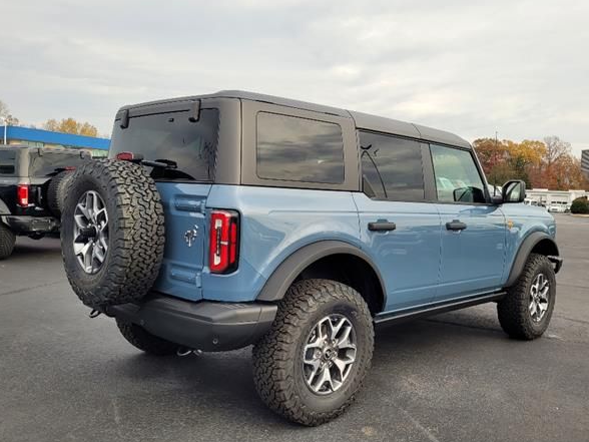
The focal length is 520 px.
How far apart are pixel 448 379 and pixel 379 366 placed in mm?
550

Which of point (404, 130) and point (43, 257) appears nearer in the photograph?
point (404, 130)

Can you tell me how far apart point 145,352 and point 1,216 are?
5.96 metres

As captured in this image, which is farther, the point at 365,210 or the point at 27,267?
the point at 27,267

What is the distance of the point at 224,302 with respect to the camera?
2862mm

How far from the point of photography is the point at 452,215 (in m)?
4.15

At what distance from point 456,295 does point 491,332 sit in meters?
1.32

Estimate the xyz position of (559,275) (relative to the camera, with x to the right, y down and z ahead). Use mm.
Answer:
(4659, 950, 9147)

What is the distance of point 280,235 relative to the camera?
9.74 feet

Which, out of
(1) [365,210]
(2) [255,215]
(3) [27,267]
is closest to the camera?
(2) [255,215]

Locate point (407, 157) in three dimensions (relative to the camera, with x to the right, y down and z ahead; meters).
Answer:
(0.87, -0.49, 4.03)

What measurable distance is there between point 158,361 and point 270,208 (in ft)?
6.67

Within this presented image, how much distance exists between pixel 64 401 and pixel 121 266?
4.22 feet

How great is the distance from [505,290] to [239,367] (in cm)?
256

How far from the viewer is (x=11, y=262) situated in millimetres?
9122

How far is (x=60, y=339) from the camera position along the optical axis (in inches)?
189

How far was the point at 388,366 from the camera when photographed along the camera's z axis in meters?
4.23

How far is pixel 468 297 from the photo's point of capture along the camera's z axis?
4.44m

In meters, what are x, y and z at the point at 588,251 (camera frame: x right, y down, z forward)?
(7.49, 0.76, 13.24)

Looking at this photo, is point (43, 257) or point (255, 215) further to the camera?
point (43, 257)

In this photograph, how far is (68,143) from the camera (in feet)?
150

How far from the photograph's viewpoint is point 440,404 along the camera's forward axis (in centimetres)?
348

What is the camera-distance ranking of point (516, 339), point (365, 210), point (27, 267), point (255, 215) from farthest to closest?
point (27, 267), point (516, 339), point (365, 210), point (255, 215)
